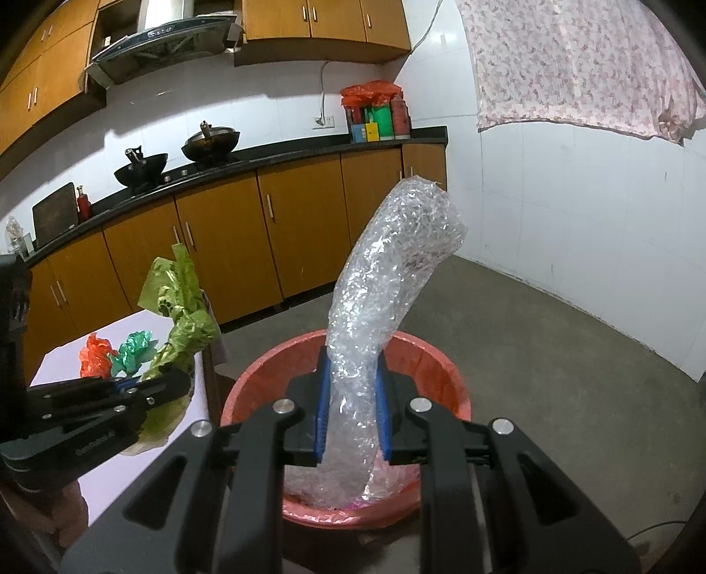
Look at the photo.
From the camera's viewpoint, the closer of the spot at pixel column 449, row 348 and the spot at pixel column 265, row 439 is the spot at pixel column 265, row 439.
The spot at pixel column 316, row 62 sits 1.398 metres from the camera.
Of the spot at pixel column 328, row 393 and the spot at pixel column 225, row 420, the one nearer the lens is the spot at pixel column 328, row 393.
The spot at pixel column 475, row 165 lies at a distance from the spot at pixel column 316, row 62 of about 1.295 metres.
In this image, the depth of the spot at pixel column 521, row 135 is roughly 1.024 metres.
